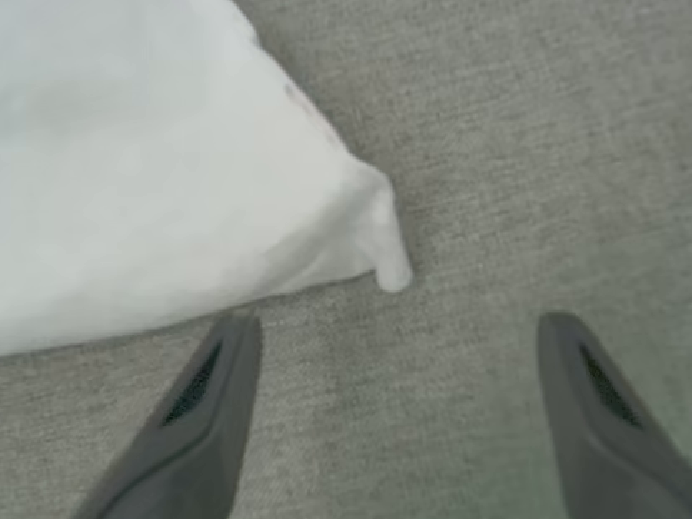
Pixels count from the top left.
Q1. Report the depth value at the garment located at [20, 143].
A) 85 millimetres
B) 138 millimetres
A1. B) 138 millimetres

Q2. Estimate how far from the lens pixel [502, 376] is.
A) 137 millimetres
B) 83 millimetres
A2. A) 137 millimetres

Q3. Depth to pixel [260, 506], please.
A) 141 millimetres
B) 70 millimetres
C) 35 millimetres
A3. A) 141 millimetres

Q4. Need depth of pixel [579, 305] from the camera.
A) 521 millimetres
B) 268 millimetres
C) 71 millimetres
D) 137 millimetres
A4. D) 137 millimetres

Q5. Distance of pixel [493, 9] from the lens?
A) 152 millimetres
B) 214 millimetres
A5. A) 152 millimetres

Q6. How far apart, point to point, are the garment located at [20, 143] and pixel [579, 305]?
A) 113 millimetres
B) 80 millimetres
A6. A) 113 millimetres

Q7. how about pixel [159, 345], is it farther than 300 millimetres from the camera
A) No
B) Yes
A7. A) No

